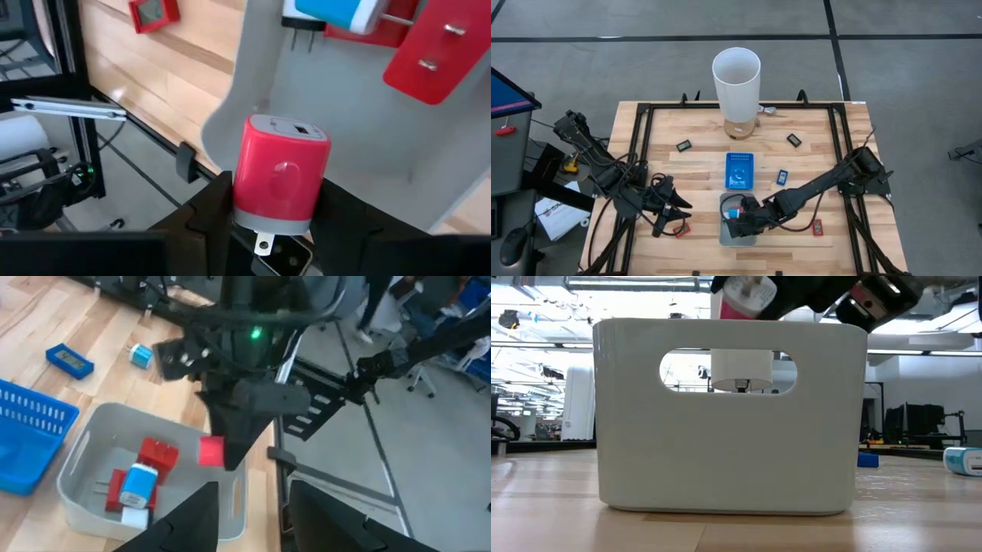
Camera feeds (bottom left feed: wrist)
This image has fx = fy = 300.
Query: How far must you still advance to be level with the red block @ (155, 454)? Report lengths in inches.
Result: 9.4
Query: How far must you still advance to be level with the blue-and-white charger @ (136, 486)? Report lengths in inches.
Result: 7.4
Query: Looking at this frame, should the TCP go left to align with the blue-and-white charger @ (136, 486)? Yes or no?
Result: yes
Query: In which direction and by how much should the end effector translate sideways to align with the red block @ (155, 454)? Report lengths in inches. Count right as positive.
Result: -4.1
